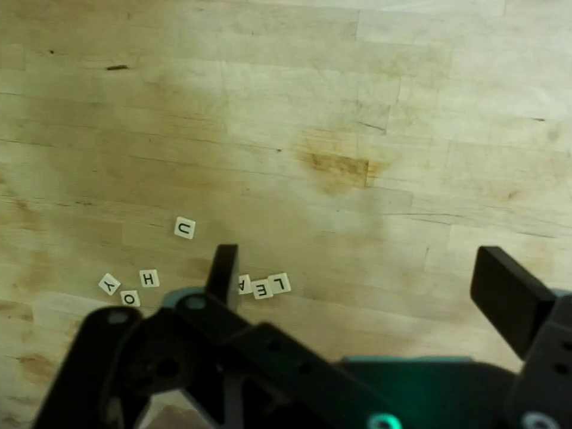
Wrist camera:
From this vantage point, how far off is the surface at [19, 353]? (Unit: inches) 20.2
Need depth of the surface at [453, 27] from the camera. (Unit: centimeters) 33.2
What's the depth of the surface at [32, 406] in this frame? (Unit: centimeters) 53.4
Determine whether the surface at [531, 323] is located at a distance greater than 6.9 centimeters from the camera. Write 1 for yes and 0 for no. 1
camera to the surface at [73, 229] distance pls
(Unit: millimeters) 450
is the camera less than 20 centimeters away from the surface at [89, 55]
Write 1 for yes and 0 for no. 0
